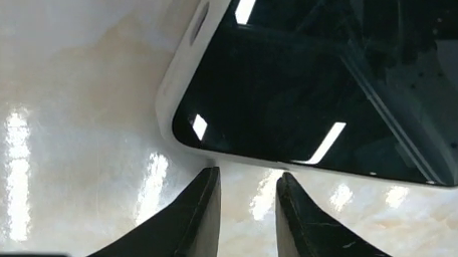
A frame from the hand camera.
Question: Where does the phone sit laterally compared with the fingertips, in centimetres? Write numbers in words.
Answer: Three centimetres right.

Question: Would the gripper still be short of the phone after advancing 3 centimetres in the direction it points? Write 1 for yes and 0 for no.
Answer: 0

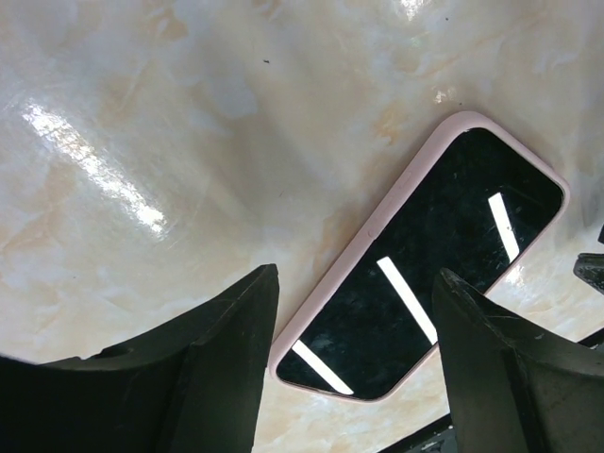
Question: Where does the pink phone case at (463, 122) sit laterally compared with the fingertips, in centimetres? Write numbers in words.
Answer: Four centimetres right.

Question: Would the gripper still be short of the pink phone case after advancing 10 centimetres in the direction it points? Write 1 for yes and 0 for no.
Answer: 0

